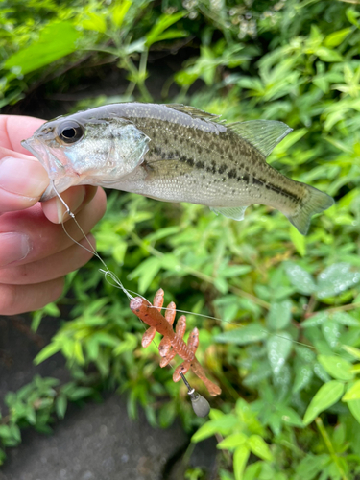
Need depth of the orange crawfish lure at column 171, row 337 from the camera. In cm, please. 18.9
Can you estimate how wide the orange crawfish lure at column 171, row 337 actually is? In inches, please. 0.8
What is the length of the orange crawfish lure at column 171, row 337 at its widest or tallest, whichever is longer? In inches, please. 2.0
